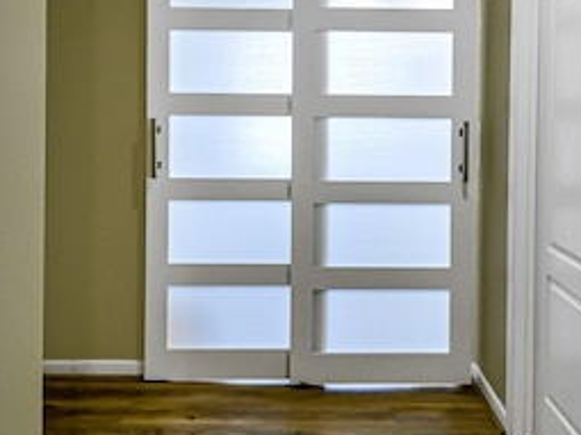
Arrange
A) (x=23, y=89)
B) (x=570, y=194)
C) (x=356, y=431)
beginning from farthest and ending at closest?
(x=356, y=431) → (x=570, y=194) → (x=23, y=89)

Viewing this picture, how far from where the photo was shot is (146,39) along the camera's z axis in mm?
3156

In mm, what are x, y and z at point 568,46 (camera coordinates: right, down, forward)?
(988, -609, 2276)

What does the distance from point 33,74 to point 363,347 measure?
6.97 feet

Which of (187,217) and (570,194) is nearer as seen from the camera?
(570,194)

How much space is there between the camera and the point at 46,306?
11.2 ft

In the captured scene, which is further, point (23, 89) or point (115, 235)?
point (115, 235)

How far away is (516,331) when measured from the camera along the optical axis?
282 centimetres

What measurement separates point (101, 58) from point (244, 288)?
131 centimetres

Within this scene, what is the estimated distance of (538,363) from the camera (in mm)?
2730

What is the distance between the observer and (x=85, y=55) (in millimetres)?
3191

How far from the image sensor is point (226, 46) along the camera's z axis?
3137mm

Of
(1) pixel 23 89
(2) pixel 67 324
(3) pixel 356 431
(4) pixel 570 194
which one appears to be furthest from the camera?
(2) pixel 67 324

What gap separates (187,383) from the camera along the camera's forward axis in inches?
134

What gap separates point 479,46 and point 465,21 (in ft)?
0.45

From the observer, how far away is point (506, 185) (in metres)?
2.80

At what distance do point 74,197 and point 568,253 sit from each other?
2.25 meters

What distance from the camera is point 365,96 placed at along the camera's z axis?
10.2ft

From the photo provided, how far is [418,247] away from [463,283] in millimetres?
276

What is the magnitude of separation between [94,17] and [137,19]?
0.68 feet

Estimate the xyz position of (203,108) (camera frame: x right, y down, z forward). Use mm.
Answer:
(-411, -534, 3177)

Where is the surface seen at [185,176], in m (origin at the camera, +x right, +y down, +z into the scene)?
(-0.50, -0.21, 3.25)

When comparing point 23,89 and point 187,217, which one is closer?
point 23,89
